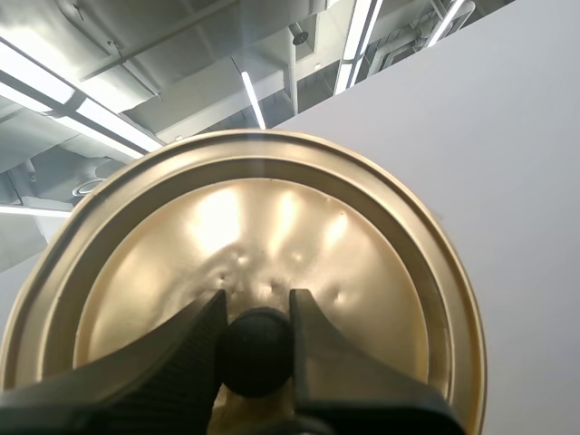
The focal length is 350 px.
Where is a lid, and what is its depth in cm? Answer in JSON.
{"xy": [299, 227], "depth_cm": 14.3}
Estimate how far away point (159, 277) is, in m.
0.14
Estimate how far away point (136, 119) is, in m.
3.08
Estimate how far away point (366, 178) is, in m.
0.14
